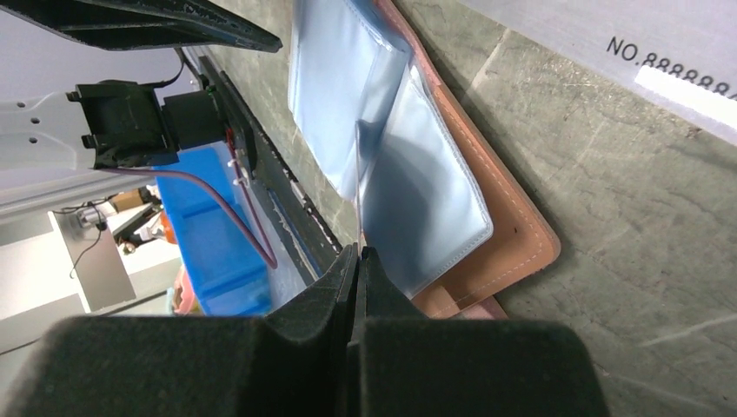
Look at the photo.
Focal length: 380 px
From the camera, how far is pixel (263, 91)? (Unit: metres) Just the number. 0.307
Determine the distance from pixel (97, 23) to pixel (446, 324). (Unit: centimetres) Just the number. 18.3
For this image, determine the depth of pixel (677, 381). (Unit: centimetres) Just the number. 8.2
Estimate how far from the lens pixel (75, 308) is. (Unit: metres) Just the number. 2.842
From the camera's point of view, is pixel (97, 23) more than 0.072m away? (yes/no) Yes.
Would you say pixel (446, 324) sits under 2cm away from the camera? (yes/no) No.
